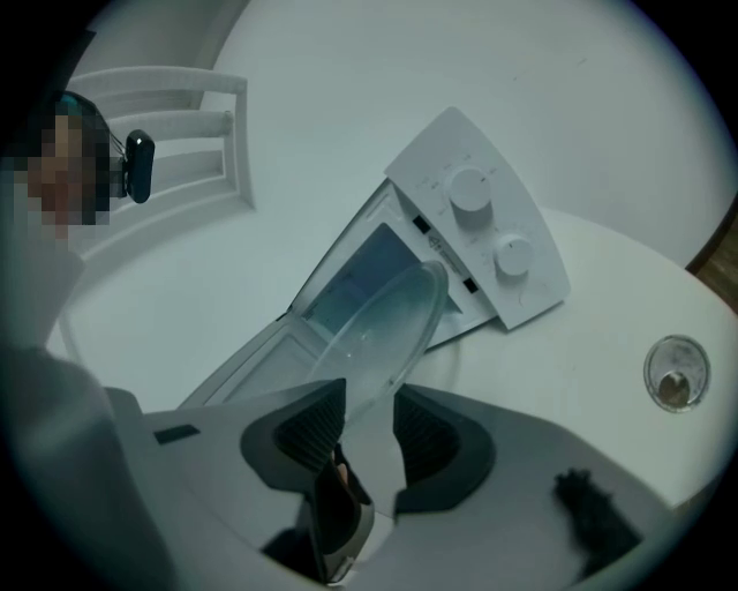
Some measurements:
Q1. Point (494,257) or point (220,337), farther from camera?
A1. Farther: point (220,337)

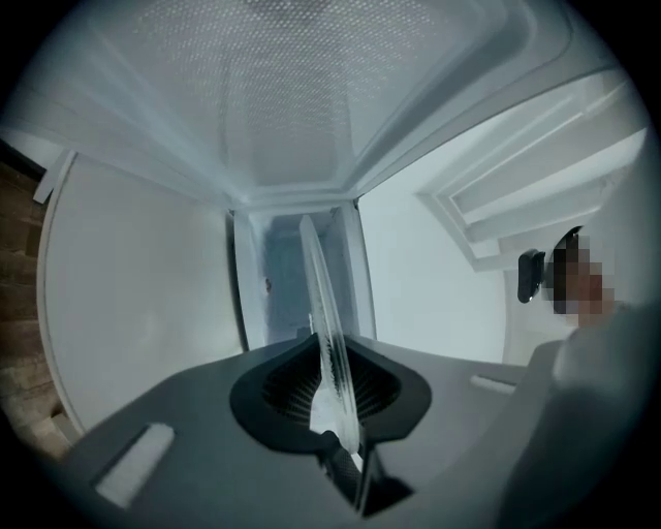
Q2. Point (325,136) or point (379,288), farther from camera?
A2. Farther: point (379,288)

